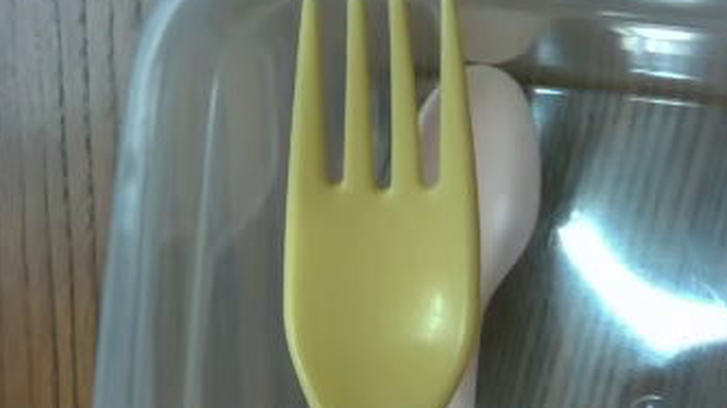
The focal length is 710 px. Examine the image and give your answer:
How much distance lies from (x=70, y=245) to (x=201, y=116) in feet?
0.177

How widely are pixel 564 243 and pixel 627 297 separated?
2.2 cm

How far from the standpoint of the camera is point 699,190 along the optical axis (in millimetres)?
174

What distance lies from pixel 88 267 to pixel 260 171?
0.058 m

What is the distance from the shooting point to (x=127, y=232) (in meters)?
0.196

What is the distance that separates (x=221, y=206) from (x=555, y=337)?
0.313ft

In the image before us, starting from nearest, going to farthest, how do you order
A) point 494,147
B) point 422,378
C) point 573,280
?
1. point 422,378
2. point 494,147
3. point 573,280

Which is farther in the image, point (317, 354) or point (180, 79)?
point (180, 79)

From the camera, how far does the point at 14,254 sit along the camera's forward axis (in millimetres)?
202

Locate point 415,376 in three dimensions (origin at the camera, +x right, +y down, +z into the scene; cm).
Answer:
(0.7, 2.2, 8.8)

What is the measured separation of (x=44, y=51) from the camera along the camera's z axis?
0.630 ft

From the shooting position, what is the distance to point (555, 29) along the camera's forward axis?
17.3 cm

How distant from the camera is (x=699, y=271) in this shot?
0.581ft

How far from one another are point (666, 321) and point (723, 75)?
63 mm

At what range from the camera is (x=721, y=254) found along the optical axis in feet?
0.577

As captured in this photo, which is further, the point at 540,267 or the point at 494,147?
the point at 540,267

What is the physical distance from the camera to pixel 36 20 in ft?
0.626

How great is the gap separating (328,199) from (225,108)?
3.97 inches

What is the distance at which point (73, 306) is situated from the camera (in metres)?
0.203

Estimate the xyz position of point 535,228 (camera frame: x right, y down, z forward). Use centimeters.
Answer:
(4.4, 0.6, 18.1)

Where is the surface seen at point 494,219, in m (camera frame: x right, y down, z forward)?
(0.029, 0.004, 0.158)

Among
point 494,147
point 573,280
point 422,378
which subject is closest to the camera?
point 422,378
